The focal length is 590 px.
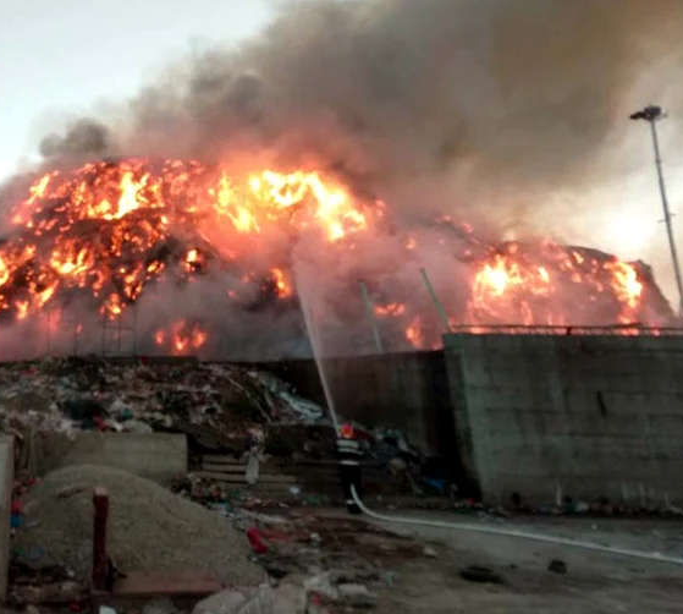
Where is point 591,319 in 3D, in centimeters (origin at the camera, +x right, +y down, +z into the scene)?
(1589, 84, 3816)

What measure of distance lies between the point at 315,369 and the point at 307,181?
1690 centimetres

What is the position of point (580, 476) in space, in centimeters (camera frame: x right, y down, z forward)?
(629, 446, 1565)

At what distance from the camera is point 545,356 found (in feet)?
54.8

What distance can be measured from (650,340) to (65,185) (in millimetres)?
33455

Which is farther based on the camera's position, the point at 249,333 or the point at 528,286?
the point at 528,286

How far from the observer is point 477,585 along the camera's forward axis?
7564 mm

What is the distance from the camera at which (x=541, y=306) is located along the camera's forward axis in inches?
1425

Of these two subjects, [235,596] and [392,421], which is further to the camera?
[392,421]

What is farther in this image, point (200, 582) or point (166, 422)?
point (166, 422)

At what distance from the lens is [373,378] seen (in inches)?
764

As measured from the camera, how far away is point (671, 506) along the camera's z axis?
15.6 meters

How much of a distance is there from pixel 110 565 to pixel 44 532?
1406 millimetres

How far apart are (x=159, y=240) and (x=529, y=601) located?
29.4 meters

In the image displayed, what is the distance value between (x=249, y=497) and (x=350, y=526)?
11.3 ft

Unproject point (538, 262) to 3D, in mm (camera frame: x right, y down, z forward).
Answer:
(12994, -2937, 39706)

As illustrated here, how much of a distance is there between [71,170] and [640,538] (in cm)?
3733

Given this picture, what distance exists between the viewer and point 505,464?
1549cm

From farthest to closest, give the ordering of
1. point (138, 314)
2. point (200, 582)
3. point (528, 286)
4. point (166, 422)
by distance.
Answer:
point (528, 286)
point (138, 314)
point (166, 422)
point (200, 582)

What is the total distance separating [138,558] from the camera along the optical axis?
6327mm

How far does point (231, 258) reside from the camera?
33224 millimetres

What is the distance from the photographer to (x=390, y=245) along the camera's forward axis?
34.1m

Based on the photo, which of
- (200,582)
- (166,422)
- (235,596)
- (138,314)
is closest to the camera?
(235,596)
